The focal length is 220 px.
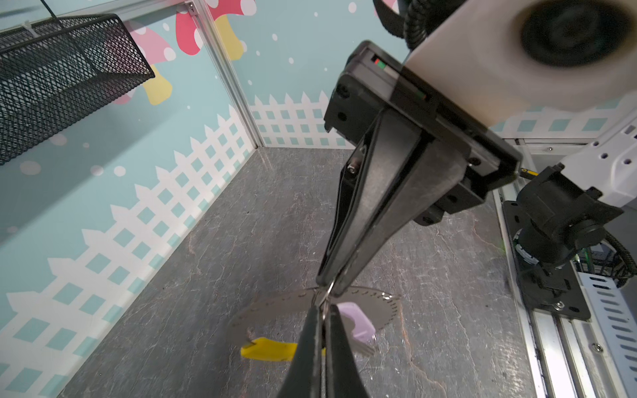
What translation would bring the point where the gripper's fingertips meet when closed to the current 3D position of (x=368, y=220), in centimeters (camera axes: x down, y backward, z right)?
(-4.0, -0.4, 2.1)

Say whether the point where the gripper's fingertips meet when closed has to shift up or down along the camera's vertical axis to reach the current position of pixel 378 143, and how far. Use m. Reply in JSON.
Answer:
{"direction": "up", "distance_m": 0.071}

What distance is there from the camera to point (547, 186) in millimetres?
298

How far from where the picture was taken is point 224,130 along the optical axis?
0.728 meters

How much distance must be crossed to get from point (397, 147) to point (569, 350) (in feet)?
1.338

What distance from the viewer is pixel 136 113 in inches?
19.71

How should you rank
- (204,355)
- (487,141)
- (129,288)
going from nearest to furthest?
(487,141), (204,355), (129,288)

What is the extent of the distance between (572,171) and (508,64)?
34.2 centimetres

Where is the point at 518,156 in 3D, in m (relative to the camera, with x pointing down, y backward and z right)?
(-0.017, -0.110, 0.097)

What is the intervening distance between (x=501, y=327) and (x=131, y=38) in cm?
67.6

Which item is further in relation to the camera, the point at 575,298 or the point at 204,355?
the point at 204,355

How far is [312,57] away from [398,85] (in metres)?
0.571

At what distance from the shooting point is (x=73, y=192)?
420 millimetres

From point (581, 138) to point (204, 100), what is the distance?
977 mm

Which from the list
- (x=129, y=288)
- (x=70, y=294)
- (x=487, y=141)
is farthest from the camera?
(x=129, y=288)

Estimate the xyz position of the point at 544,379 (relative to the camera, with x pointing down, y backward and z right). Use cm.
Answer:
(22.2, -28.1, 27.9)

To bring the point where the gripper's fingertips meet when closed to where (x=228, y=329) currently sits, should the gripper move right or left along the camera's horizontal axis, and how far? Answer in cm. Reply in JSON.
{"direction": "left", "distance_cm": 16.9}

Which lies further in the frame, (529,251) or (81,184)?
(81,184)

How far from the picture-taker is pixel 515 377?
28.4cm

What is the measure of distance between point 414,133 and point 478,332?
1.184 feet

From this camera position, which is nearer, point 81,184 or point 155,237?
point 81,184

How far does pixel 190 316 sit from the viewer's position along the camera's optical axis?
0.433 meters

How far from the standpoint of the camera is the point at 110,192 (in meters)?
0.470

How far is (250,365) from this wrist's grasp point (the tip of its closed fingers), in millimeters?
354

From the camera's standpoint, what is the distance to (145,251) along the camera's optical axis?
0.538 m

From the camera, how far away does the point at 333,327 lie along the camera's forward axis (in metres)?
0.078

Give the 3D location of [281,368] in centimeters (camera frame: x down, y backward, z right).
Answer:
(25.5, -34.4, -6.4)
